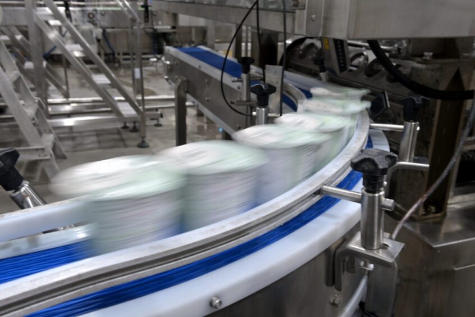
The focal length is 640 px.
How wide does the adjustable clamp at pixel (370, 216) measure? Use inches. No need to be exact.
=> 4 inches
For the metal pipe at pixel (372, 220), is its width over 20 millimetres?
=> yes
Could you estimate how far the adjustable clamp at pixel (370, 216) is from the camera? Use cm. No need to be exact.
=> 92 centimetres
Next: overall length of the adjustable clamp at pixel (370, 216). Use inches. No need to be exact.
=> 8 inches
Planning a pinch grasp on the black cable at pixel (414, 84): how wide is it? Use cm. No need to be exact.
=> 2 centimetres
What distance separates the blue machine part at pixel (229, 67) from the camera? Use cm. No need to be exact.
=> 209 centimetres
